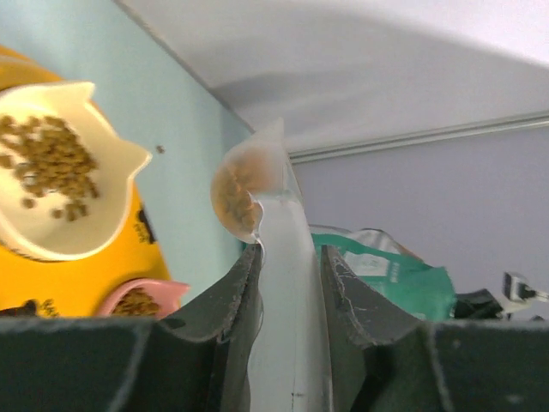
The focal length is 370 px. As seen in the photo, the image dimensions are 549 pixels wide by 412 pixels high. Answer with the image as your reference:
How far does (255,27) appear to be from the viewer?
53.7 centimetres

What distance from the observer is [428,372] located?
0.121 ft

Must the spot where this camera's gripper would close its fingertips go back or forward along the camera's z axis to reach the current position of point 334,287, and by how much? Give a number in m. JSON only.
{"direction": "back", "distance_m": 0.051}

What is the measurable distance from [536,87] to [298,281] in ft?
2.972

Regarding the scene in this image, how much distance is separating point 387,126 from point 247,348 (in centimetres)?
92.0

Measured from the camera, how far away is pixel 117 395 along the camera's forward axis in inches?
1.32

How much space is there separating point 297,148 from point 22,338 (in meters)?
1.020

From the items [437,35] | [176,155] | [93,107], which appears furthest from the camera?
[437,35]

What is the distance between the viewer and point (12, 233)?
0.239m

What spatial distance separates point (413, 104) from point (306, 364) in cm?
80.9

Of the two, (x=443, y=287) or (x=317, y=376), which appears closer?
(x=317, y=376)

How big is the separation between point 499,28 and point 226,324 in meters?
0.692

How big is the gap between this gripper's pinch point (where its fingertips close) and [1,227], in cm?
19.3

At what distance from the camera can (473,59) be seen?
650 mm

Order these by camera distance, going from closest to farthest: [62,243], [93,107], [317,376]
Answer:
1. [317,376]
2. [62,243]
3. [93,107]

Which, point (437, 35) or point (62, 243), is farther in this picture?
point (437, 35)

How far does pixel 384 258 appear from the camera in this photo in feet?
1.839

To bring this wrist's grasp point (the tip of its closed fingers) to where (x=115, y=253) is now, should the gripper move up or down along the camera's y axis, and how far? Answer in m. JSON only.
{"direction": "down", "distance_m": 0.023}

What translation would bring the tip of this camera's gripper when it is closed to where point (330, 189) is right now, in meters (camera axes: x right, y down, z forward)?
(0.156, -0.066, 0.910)

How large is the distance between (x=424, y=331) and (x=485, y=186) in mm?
1038

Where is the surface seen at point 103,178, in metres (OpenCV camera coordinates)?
(-0.152, -0.024, 0.340)

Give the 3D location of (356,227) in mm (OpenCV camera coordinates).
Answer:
(230, 61, 1017)

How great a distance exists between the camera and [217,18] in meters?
0.514

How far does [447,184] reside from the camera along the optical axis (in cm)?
95.5

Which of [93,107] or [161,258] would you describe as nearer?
[93,107]

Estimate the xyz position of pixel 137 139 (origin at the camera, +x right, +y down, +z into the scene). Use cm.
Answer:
(-16.3, -8.0, 45.4)

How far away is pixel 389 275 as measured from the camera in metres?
0.546
